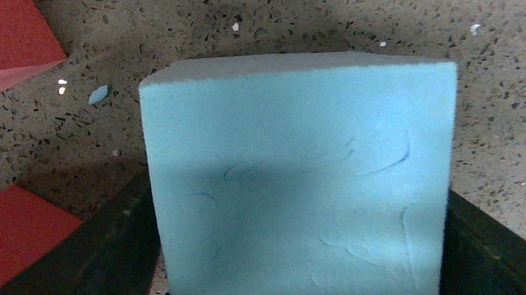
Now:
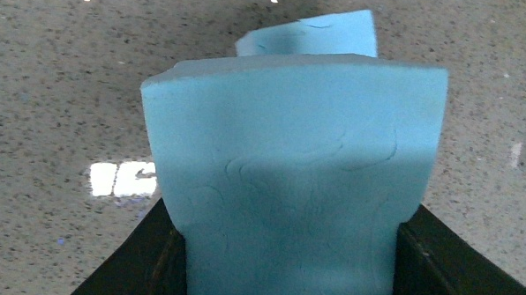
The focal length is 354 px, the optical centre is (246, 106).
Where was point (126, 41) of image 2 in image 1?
[512, 104]
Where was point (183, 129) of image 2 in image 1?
moved
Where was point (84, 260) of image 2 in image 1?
out of view
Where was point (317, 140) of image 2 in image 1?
moved
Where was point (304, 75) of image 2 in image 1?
moved
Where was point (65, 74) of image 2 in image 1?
hidden
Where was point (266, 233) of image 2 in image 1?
moved
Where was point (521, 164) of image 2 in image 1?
out of view
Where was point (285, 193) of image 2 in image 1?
moved
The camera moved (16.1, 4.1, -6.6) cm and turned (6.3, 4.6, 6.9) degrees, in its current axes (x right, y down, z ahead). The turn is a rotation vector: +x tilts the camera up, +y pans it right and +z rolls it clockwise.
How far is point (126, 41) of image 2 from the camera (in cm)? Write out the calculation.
Match in image 1: (512, 104)
Lens distortion: small
Without the rotation = (512, 104) rotated by (-6.3, -4.6, -6.9) degrees = (470, 113)
Disparity in x = 470 − 126 = 344 px
Pixels from centre = 470 − 246 = 224 px
Depth = (focal length × move right − pixels from centre × move ahead) / disparity = (354 × 16.1 − 224 × (-6.6)) / 344 = (5699.4 − (-1478.4)) / 344 = 7177.8 / 344 = 20.9 cm
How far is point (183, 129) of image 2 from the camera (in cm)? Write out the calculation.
Match in image 1: it moved, so can't triangulate
Depth by eye ≈ 6.8 cm
